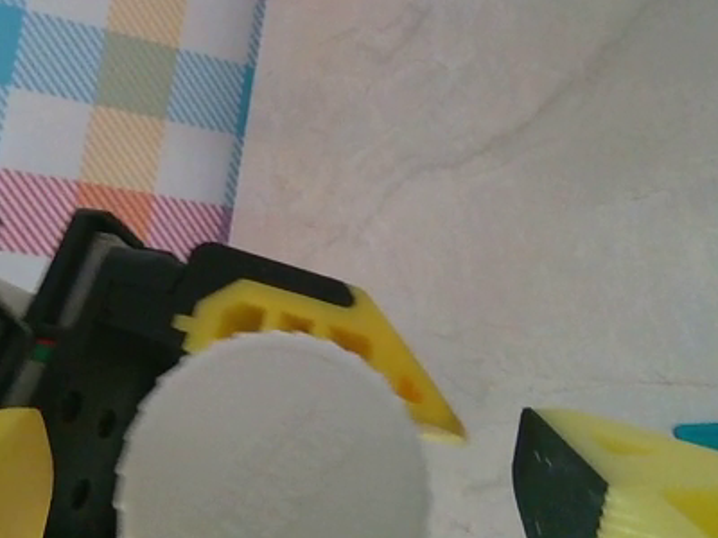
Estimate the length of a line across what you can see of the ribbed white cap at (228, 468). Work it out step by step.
Actual size ≈ 4.0 cm
Opposite edges: (119, 468), (426, 468)
Size in the image = 426 − 119 = 307 px
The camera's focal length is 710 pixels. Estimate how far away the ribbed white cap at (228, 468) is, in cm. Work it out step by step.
Distance = focal length × actual size / size in the image = 710 × 4.0 / 307 = 9.3 cm
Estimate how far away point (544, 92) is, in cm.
38.1
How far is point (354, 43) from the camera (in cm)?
58.9
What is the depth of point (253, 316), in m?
0.158
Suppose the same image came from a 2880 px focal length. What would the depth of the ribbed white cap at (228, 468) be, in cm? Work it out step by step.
Distance = focal length × actual size / size in the image = 2880 × 4.0 / 307 = 37.5 cm
